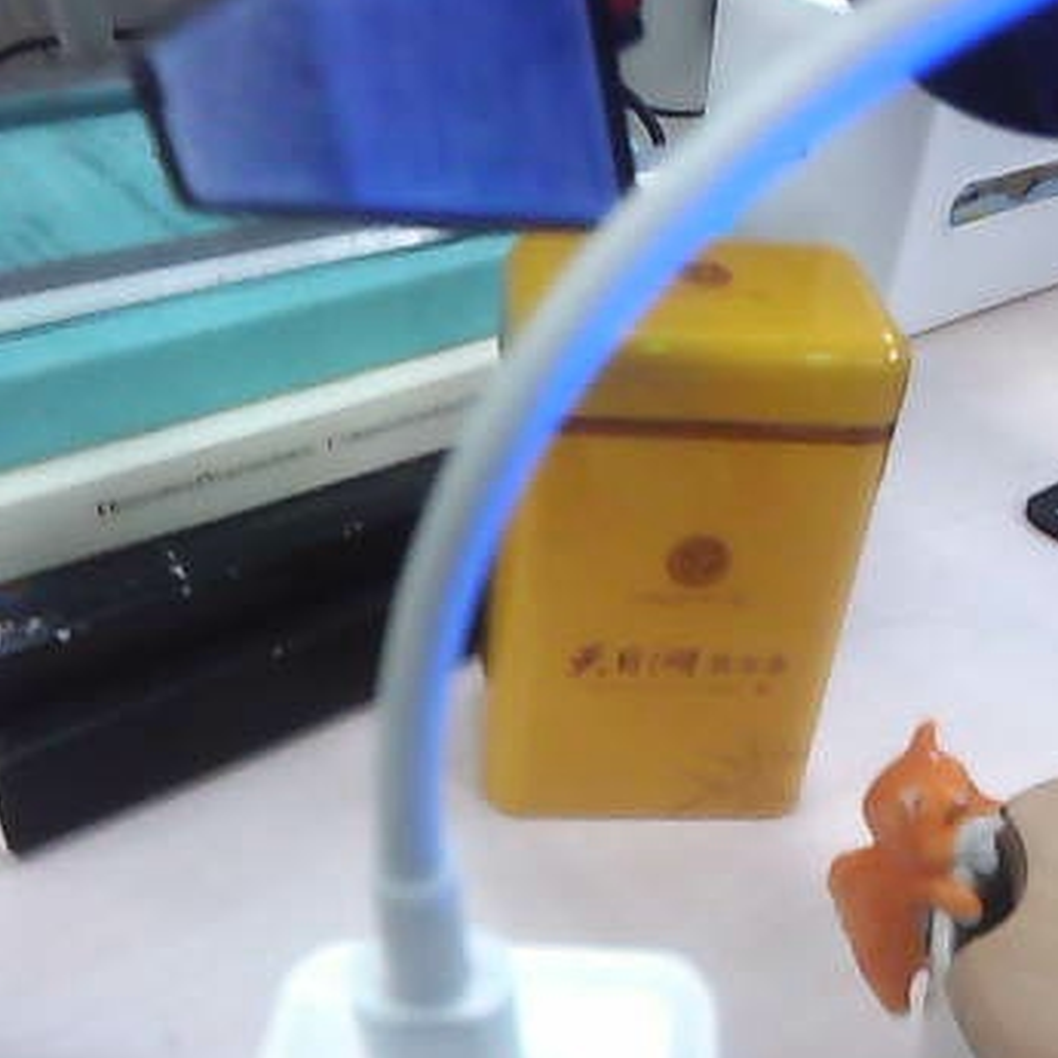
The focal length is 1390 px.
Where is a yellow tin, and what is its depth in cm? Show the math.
Location: (670, 587)
Edge pixels: (612, 812), (763, 243)
Size in the image = sqrt((763 - 612)**2 + (812 - 243)**2) = 589 px
True size ~ 14.3 cm
Distance from the camera = focal length * true size / size in the image = 1390 * 14.3 / 589 = 33.7 cm
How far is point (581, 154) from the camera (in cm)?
14.6
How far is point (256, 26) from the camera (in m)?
0.105
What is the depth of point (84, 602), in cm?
32.7
